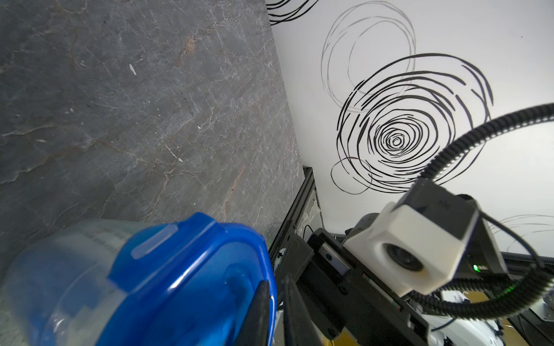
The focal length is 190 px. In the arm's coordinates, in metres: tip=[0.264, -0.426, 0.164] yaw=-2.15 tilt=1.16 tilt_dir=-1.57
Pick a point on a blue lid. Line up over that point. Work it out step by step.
Blue lid: at (189, 269)
Spot straight below the gripper: (117, 243)
Error right in the image: about -0.041 m, after correcting for the viewing angle (in raw pixels, the point is right of the landing spot)
Error up in the image: about 0.020 m, after correcting for the viewing angle (in raw pixels, the point is below the landing spot)
Image right, in the arm's axes = (cos(yaw), sin(yaw)) = (cos(-2.15), sin(-2.15)) = (-0.547, -0.837)
Image up, in the arm's axes = (-sin(yaw), cos(yaw)) = (0.837, -0.547)
Move = error right * image right + error up * image up = -0.041 * (-0.547, -0.837) + 0.020 * (0.837, -0.547) = (0.039, 0.023) m
Target = tip + move = (0.264, -0.426) + (0.039, 0.023) = (0.303, -0.403) m
Distance to move = sqrt(0.039^2 + 0.023^2) = 0.045 m
Lined up to begin with (within 0.02 m)? 0.045 >= 0.02, so no
